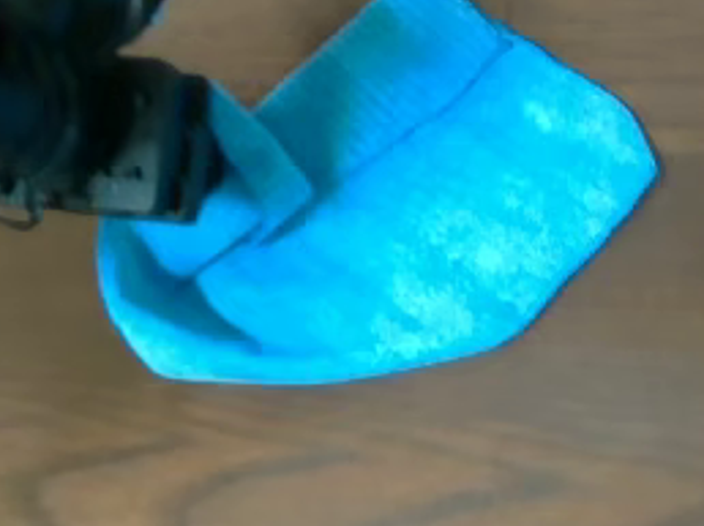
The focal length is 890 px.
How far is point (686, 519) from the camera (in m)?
0.401
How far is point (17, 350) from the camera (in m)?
0.532
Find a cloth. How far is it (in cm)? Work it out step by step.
Position in the image: (443, 167)
Edge pixels: (214, 380), (526, 41)
Apparent size = √((526 - 214)² + (380 - 41)²) = 461 px
Actual size ≈ 25.6 cm
Depth = focal length × actual size / apparent size = 890 × 25.6 / 461 = 49.4 cm
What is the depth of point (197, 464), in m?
0.476
